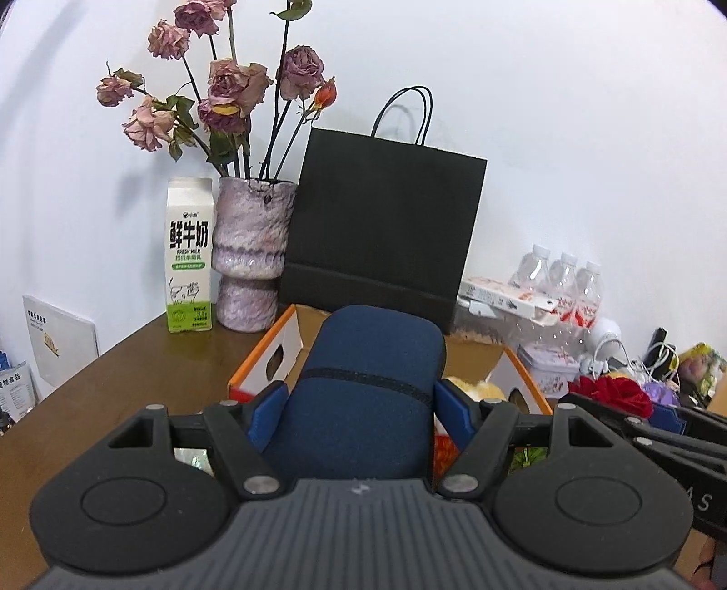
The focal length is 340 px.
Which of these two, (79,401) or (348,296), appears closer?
(79,401)

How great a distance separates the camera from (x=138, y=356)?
38.5 centimetres

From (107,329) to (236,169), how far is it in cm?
59.1

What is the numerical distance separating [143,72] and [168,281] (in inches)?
19.74

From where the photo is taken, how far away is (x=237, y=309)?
506mm

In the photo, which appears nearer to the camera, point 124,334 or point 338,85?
point 338,85

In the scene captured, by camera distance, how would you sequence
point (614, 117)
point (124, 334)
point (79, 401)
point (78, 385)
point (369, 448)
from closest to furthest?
point (369, 448), point (79, 401), point (78, 385), point (614, 117), point (124, 334)

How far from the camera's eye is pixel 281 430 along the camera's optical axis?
0.414ft

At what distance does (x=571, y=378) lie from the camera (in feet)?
1.557

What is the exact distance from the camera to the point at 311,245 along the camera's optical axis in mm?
471

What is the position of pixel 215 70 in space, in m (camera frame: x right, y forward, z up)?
(-0.172, 0.302, 0.274)

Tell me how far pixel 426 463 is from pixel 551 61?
0.669 metres

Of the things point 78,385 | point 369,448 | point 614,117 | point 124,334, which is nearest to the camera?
point 369,448

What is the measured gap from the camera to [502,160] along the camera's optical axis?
504 mm

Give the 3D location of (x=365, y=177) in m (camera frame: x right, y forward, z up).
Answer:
(0.004, 0.439, 0.170)

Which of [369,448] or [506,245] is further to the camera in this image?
[506,245]

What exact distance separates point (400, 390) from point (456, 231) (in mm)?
343

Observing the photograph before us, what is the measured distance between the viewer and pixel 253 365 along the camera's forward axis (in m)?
0.322

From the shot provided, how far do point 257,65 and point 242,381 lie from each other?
361 mm

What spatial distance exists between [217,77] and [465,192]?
1.129 ft

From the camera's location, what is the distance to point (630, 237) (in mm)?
511

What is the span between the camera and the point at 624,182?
0.480 metres

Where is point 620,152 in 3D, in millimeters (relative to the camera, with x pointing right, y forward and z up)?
(497, 462, 289)
